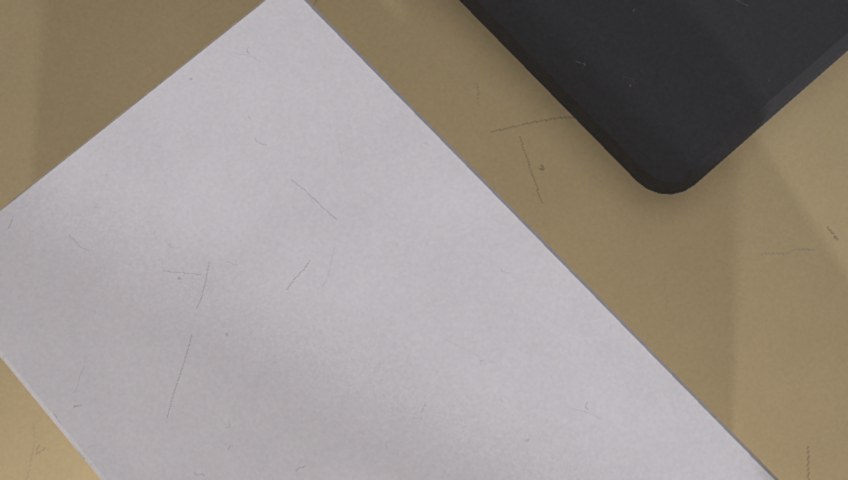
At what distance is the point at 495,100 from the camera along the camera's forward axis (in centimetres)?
27.5

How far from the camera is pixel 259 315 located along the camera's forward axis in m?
0.20

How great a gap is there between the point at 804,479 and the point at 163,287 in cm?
14.0

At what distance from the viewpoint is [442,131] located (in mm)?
273

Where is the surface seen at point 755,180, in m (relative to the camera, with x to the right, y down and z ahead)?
(0.076, -0.014, 0.270)

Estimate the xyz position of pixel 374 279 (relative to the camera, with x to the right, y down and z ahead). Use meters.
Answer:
(-0.009, 0.007, 0.207)

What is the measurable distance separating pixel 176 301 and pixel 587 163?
0.11 meters

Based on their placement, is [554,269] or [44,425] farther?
[44,425]

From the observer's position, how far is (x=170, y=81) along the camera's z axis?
0.22m

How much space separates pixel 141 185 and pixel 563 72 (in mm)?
101

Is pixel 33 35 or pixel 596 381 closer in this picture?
pixel 596 381

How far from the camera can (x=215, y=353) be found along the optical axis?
0.20 metres

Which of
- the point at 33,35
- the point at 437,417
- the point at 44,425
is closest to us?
the point at 437,417

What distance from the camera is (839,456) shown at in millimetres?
252

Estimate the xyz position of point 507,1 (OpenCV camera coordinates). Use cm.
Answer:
(1.9, -5.4, 26.9)

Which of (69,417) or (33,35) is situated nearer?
(69,417)

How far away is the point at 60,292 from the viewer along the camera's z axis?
0.21 m

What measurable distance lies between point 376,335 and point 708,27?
0.380 ft

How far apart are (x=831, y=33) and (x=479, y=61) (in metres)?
0.08

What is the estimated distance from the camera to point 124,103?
27.5 cm

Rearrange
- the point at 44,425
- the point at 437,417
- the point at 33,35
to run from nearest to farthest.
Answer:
the point at 437,417, the point at 44,425, the point at 33,35

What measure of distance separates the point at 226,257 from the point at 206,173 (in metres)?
0.02

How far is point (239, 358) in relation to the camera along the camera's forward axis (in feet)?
0.67
